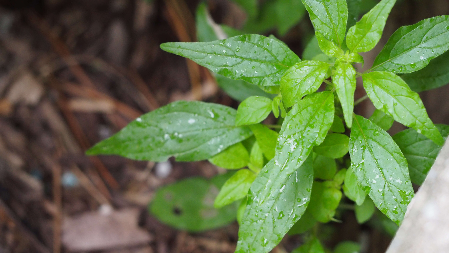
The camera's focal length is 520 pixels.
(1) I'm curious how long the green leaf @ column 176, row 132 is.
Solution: 5.8 cm.
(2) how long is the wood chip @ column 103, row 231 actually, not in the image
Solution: 4.5 cm.
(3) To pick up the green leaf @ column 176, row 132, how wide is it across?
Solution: 2.1 cm.
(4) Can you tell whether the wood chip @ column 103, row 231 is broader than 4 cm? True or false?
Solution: False.
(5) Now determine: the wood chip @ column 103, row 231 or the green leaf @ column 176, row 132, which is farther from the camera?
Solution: The wood chip.
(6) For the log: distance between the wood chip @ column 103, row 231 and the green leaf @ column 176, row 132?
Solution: 13.1 cm.
